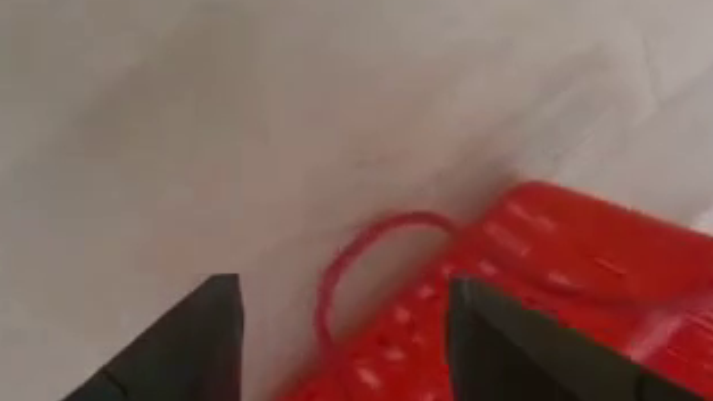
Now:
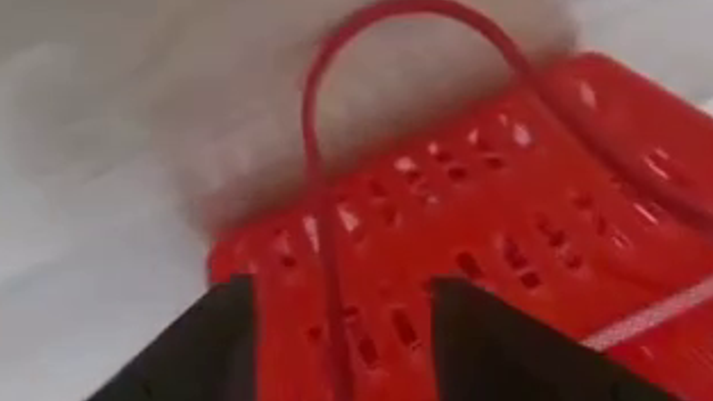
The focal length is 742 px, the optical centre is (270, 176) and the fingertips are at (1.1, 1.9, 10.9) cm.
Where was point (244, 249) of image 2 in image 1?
out of view
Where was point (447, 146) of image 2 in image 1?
[435, 288]
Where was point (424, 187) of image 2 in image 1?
[419, 332]
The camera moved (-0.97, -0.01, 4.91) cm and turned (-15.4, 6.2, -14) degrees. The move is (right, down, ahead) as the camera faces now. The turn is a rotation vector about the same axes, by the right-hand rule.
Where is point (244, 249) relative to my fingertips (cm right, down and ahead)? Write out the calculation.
In image 1: out of view, so can't triangulate
Estimated depth ≈ 15.3 cm
Right of the camera = (x - centre x) · depth / focal length = (244 - 270) · 15.3 / 742 = -0.5 cm
Down from the camera = (y - centre y) · depth / focal length = (249 - 176) · 15.3 / 742 = 1.5 cm
Offset = (right, down, depth) - fingertips = (-0.5, 1.5, 15.3) - (1.1, 1.9, 10.9) = (-1.6, -0.4, 4.4) cm
Is that point where the fingertips would close? no
